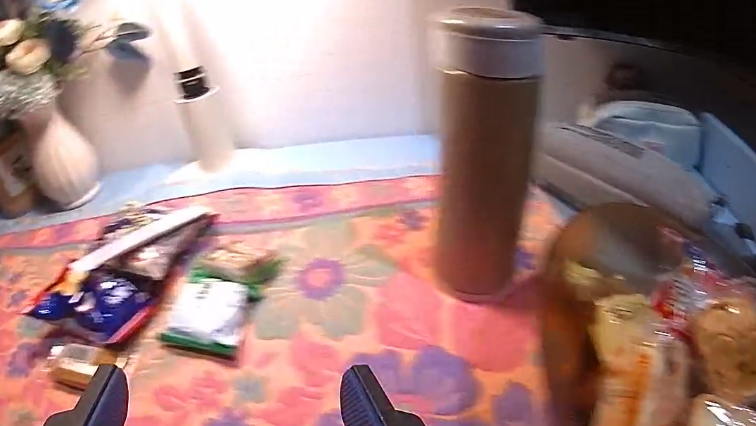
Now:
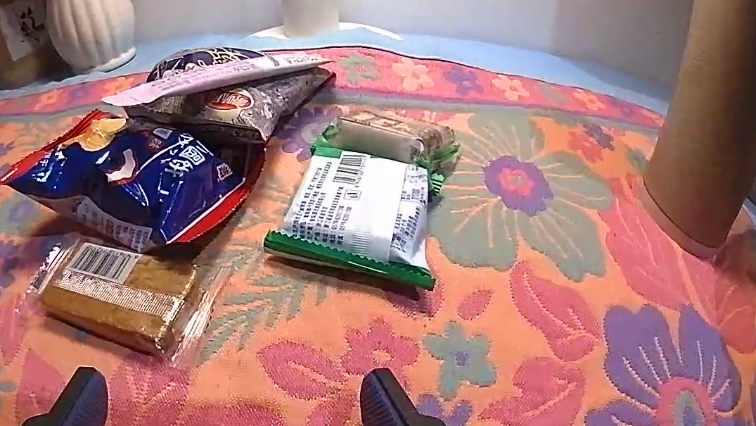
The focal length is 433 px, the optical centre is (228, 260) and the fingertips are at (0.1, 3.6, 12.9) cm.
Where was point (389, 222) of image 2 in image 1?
[218, 321]
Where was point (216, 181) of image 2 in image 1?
[136, 305]
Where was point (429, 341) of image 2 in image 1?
[233, 381]
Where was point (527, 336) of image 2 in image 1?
[292, 375]
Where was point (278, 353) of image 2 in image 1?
[160, 392]
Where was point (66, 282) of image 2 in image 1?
[63, 364]
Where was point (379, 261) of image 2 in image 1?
[208, 344]
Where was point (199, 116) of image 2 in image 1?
[124, 268]
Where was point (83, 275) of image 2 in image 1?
[72, 361]
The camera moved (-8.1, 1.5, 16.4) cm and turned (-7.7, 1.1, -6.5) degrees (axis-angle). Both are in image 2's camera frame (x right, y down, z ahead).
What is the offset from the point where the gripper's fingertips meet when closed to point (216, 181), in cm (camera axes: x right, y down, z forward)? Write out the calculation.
Match in image 1: (136, 305)
Lens distortion: small
Corrected for the turn = (136, 305) rotated by (7.7, -1.1, 6.5) degrees = (126, 236)
Shift in x = 126 - 216 = -90 px
Pixels from centre = 126 - 228 = -102 px
Depth = (focal length * move right - pixels from centre * move ahead) / shift = (433 * (-8.1) - (-102) * 16.4) / (-90) = (-3507.3 - (-1672.8)) / (-90) = -1834.5 / (-90) = 20.4 cm
Right of the camera = (x - centre x) * depth / focal length = (216 - 228) * 20.4 / 433 = -0.6 cm
Down from the camera = (y - centre y) * depth / focal length = (181 - 260) * 20.4 / 433 = -3.7 cm
From the fingertips = (right, down, depth) - fingertips = (-0.6, -3.7, 20.4) - (0.1, 3.6, 12.9) = (-0.7, -7.3, 7.5) cm
Between the fingers? no
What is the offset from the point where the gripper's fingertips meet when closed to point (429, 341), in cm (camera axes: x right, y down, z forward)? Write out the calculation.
Match in image 1: (233, 381)
Lens distortion: too large to triangulate
Depth by eye ~ 14.1 cm
Right of the camera ~ 7.2 cm
Down from the camera ~ 2.9 cm
From the fingertips = (right, down, depth) - fingertips = (7.2, 2.9, 14.1) - (0.1, 3.6, 12.9) = (7.1, -0.7, 1.2) cm
Between the fingers? no
